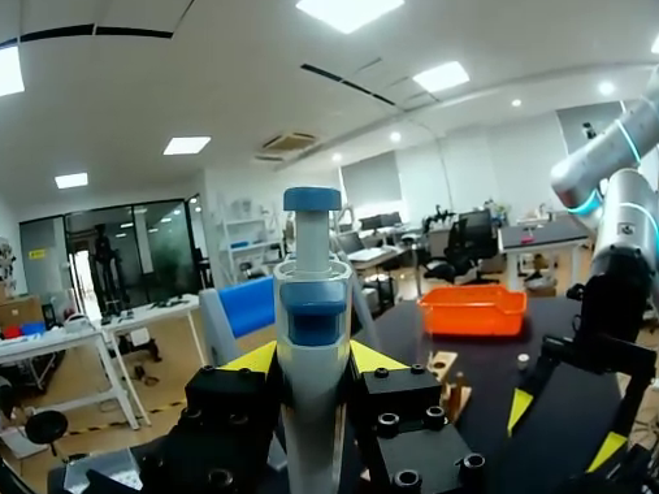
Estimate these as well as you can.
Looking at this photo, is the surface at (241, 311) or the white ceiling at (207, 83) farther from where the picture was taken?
white ceiling at (207, 83)
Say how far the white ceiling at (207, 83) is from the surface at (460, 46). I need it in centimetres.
252.5
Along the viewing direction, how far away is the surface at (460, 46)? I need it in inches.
78.0
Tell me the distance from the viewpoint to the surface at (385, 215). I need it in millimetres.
5883
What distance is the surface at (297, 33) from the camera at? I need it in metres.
1.685
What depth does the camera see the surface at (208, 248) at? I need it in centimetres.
493.8
